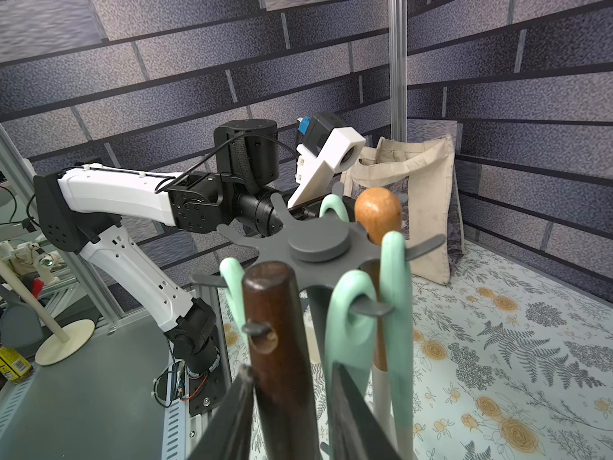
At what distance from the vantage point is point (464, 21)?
2.078ft

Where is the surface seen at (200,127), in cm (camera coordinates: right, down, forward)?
(-27.5, -24.8, 65.0)

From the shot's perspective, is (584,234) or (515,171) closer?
(584,234)

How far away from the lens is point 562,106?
0.531 m

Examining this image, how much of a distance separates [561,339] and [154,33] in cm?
98.0

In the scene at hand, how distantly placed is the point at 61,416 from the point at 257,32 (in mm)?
915

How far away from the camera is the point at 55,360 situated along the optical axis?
2.008 ft

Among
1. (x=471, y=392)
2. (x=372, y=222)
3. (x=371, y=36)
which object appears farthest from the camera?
(x=371, y=36)

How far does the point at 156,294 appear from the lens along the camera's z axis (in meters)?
0.440

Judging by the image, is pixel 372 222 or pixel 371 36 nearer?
pixel 372 222

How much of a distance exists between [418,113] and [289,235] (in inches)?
33.73

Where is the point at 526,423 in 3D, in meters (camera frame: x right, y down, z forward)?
(0.315, 0.262, 0.393)

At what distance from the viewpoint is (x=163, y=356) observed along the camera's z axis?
586 mm

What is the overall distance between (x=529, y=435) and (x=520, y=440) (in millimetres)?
14

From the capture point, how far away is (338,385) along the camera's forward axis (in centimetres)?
8.4

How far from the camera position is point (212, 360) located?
52.3cm

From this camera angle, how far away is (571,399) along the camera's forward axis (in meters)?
0.410

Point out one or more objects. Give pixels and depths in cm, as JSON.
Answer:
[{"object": "spatula", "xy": [272, 318], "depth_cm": 7.8}]
